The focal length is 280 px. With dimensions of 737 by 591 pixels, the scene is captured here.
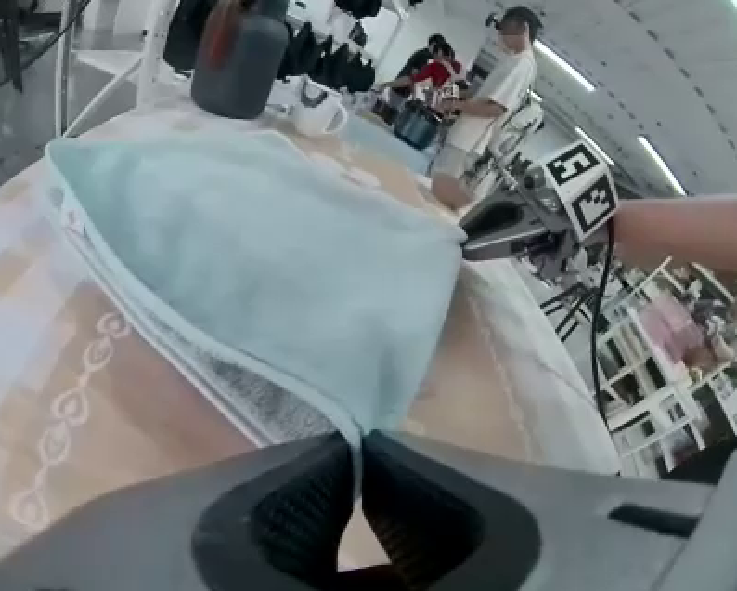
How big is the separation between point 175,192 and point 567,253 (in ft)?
1.325

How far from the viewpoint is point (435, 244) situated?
295mm

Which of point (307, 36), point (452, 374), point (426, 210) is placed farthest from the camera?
point (307, 36)

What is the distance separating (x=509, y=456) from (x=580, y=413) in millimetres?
185

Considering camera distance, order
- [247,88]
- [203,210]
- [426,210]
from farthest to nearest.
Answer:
[426,210] → [247,88] → [203,210]

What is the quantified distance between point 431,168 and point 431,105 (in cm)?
43.5

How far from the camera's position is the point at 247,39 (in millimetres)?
297

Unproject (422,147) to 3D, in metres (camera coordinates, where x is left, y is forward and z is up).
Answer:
(-0.358, 1.687, 0.957)

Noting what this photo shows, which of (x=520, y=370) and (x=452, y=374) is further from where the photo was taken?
(x=520, y=370)

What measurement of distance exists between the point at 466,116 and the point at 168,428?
5.562 feet

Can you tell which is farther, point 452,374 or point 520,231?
point 520,231

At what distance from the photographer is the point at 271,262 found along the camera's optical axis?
18.4 centimetres

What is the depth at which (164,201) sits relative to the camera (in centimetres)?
17.1

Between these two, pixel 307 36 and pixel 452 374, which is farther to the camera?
pixel 307 36

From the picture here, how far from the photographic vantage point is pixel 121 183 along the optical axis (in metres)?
0.160

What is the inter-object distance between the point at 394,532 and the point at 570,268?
37.9 cm

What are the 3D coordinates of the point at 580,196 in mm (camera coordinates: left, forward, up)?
(-219, 244, 101)

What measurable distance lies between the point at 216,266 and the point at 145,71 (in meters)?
0.811

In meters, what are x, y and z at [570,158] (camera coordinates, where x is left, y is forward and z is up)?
(-0.229, 0.262, 0.152)

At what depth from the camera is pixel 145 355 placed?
0.123 m

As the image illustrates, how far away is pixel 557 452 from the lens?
0.230m

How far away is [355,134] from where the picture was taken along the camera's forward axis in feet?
5.243

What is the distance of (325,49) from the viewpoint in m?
1.115
